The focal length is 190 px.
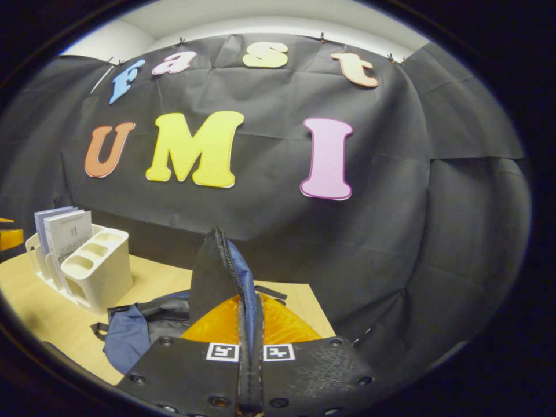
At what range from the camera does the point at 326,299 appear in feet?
2.055

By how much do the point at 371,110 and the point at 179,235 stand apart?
2.836 ft

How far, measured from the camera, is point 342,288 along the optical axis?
62.0 cm

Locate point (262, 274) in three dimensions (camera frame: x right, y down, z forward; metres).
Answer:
(-0.051, 0.262, 0.631)

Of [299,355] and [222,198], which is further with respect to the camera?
[222,198]

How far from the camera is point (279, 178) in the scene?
1.883 ft

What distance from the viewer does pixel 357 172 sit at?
0.568 metres

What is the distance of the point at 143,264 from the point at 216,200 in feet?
1.365

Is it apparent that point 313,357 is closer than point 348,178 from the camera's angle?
Yes

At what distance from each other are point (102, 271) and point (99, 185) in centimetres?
56.3

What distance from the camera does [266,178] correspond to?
1.889 feet

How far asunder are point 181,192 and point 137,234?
0.905ft

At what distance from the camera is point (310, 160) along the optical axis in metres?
0.567

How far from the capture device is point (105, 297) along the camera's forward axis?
25.3cm

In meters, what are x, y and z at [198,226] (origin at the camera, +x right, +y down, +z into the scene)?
(-0.257, 0.064, 0.582)

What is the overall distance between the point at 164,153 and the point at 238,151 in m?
0.277

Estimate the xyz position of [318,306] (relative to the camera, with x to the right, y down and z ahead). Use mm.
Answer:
(144, 351, 535)

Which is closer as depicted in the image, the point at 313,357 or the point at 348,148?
the point at 313,357

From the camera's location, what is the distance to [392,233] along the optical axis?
58.4cm

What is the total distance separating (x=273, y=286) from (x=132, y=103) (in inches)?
43.10

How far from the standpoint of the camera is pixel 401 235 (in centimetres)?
58.0
